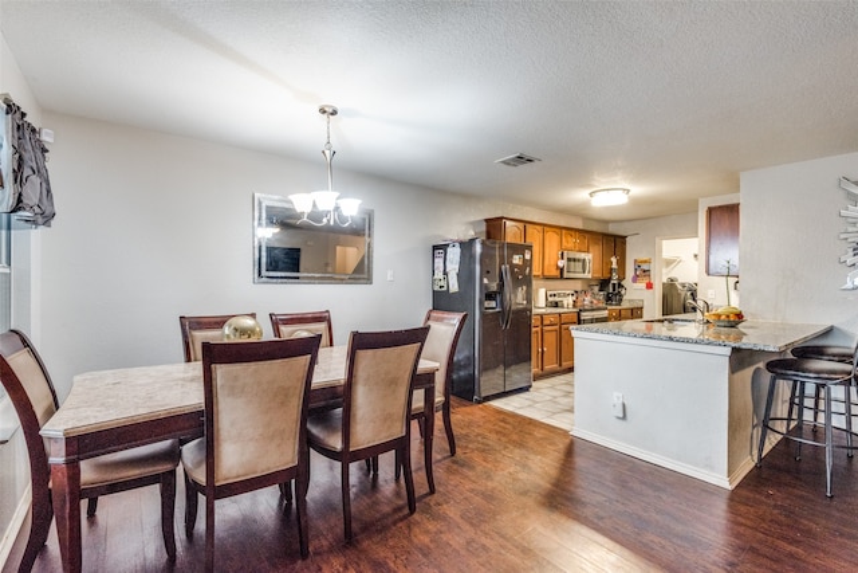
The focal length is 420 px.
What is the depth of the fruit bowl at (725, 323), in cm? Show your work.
Edge pixels: (707, 321), (744, 321)
Physical size ≈ 28.8 cm
Apparent size = 744 - 707 = 37 px
Distance = focal length · physical size / apparent size = 420 · 28.8 / 37 = 326.9 cm
